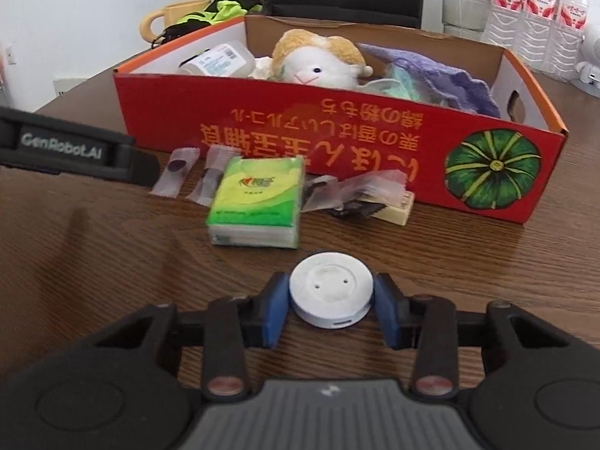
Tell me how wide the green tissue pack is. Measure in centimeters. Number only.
5.0
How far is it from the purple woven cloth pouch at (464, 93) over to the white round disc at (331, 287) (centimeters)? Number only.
16.7
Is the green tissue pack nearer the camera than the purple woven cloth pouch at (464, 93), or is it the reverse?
green tissue pack
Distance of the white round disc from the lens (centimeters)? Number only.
14.2
